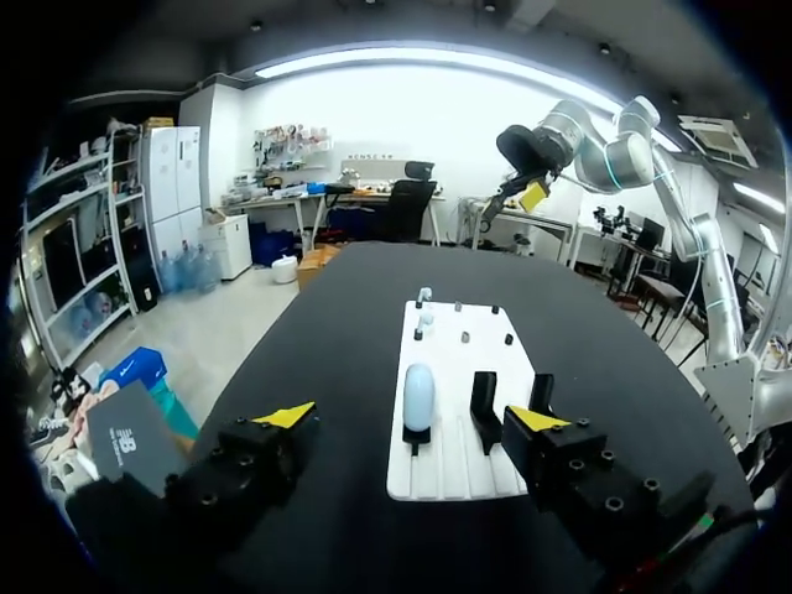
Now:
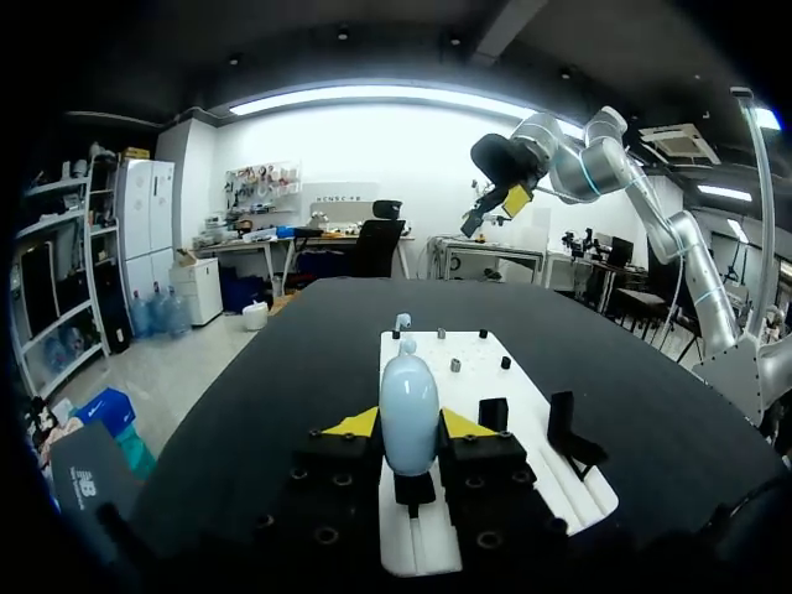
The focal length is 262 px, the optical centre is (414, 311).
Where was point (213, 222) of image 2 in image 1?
[242, 180]
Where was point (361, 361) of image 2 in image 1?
[388, 327]
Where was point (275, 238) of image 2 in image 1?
[305, 194]
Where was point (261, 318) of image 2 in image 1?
[291, 271]
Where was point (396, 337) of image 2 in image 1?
[418, 306]
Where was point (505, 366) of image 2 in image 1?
[508, 343]
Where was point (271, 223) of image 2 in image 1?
[302, 179]
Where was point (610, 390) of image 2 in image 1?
[598, 378]
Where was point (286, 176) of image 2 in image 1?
[316, 134]
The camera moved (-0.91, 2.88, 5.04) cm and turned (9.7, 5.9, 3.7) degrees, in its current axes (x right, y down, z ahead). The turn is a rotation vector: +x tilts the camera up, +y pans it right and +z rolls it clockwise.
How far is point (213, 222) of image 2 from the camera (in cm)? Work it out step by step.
Same point in image 1: (242, 180)
Lens distortion: too large to triangulate
Estimated depth ≈ 248.1 cm
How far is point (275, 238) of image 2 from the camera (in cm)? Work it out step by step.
Same point in image 1: (305, 194)
Lens distortion: too large to triangulate
Estimated depth ≈ 237.0 cm
